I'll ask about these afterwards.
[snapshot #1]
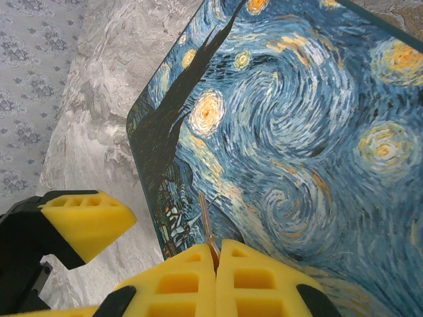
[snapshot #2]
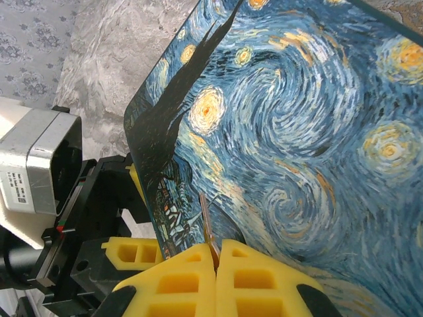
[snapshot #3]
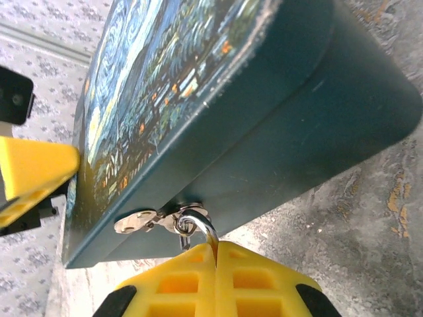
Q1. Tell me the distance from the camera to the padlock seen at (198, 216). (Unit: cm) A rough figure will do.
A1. Approx. 9 centimeters

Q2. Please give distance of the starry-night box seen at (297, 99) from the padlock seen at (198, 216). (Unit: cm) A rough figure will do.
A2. Approx. 6 centimeters

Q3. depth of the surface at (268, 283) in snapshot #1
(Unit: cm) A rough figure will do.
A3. Approx. 7 centimeters

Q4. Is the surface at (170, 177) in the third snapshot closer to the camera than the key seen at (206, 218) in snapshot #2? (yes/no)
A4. Yes

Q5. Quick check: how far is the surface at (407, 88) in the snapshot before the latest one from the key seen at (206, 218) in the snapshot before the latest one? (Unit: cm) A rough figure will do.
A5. Approx. 8 centimeters

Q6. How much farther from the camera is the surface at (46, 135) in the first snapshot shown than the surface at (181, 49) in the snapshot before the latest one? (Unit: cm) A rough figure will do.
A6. 48 centimeters

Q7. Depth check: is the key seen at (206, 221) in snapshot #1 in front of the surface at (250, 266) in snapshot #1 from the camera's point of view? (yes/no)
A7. No

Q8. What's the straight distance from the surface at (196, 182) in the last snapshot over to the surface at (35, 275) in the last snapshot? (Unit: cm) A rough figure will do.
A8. Approx. 80 centimeters

